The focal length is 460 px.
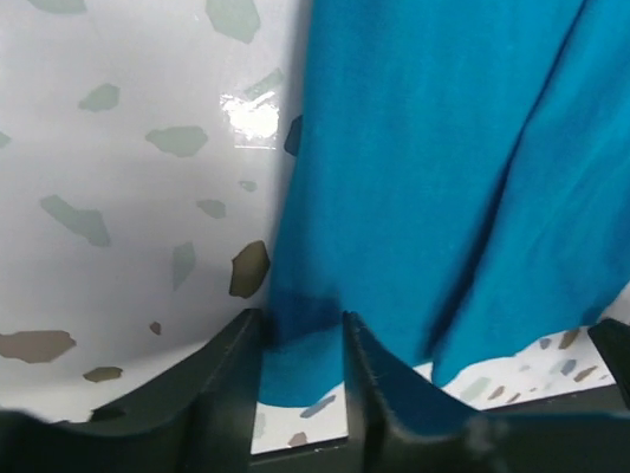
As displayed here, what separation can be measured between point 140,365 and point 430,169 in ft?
0.36

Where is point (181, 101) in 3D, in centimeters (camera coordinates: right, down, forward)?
(-3.1, -3.1, 10.8)

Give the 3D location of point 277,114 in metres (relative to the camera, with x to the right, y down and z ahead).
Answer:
(-0.010, -0.031, 0.119)

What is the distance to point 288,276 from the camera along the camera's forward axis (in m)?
0.14

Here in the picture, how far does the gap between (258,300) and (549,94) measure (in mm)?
116

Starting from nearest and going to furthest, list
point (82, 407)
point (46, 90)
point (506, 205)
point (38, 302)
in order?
point (46, 90) < point (38, 302) < point (82, 407) < point (506, 205)

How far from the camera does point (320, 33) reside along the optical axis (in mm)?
110

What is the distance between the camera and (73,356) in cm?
13.1

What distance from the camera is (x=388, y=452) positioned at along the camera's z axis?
0.199 feet

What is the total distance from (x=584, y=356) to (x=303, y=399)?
0.654 feet

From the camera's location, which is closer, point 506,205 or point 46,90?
point 46,90

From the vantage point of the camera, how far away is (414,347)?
18.8 centimetres

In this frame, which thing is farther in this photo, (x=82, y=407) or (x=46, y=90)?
(x=82, y=407)

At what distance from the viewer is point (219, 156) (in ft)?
0.39

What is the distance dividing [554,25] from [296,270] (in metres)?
0.11

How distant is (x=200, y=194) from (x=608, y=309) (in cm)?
24.4

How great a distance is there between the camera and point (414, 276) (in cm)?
16.7

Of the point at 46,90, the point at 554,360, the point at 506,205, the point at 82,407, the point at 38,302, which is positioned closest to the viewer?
the point at 46,90

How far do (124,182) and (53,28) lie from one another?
0.115 feet

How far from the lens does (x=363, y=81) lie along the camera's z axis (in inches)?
4.72

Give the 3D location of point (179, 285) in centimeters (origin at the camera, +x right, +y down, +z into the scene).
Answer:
(-3.9, 1.4, 13.3)

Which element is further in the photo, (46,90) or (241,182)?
(241,182)

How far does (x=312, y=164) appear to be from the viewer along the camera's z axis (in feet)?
0.41
